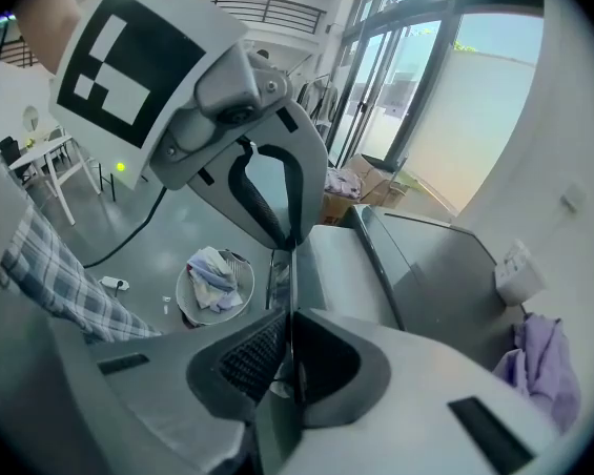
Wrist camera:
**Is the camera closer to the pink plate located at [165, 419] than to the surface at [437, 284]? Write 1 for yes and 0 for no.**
I can't see the pink plate here.

**how far behind the surface at [408, 294], depth-wise, is the round laundry basket located at [211, 281] in millimetres? A rough figure will do. Tell me briefly.**
649 millimetres more distance.

